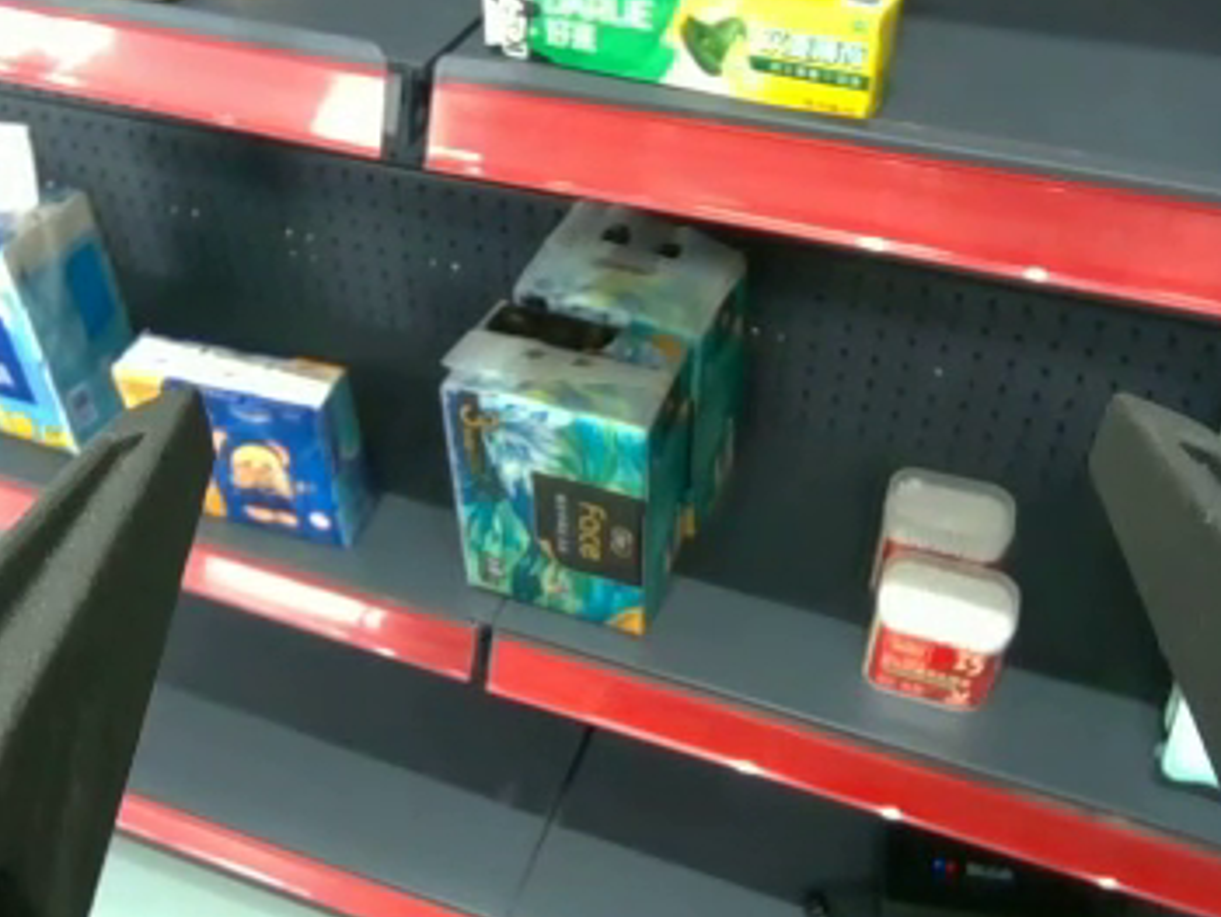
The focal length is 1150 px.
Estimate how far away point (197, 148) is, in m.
0.921
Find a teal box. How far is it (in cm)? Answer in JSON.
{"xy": [563, 388], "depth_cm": 65.3}
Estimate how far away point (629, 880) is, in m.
0.981
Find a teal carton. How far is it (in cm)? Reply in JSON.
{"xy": [626, 270], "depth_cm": 73.8}
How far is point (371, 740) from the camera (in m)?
1.073
